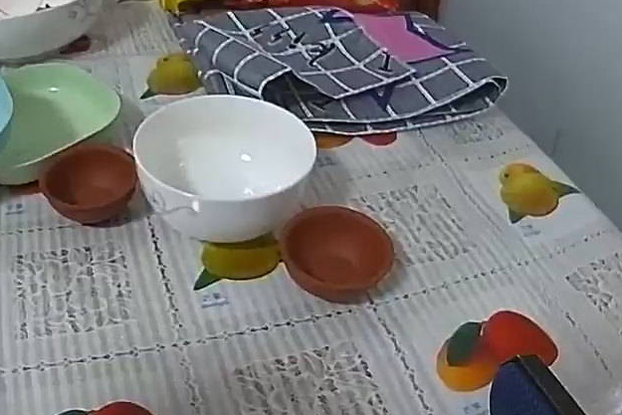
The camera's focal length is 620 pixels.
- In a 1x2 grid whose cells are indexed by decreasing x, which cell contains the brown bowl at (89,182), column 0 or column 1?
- Column 1
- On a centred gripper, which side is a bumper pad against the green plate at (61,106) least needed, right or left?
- Right
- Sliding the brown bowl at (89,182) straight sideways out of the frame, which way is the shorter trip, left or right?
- Left
